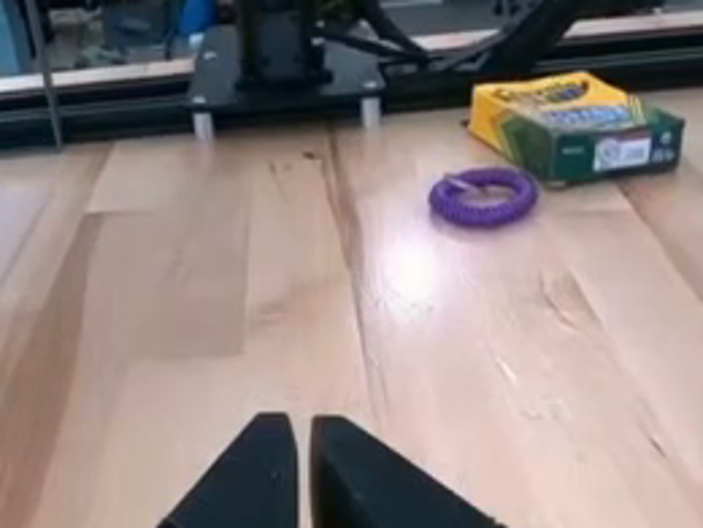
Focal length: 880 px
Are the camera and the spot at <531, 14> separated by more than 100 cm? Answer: No
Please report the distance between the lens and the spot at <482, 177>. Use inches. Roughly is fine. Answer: That's 18 in.
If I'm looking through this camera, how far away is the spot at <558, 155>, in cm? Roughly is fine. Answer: Close to 46 cm.
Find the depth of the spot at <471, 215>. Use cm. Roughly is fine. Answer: Close to 43 cm.
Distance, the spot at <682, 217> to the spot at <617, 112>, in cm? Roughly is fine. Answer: It's about 8 cm.
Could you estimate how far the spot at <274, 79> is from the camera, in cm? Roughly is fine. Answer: The spot at <274, 79> sits about 57 cm away.
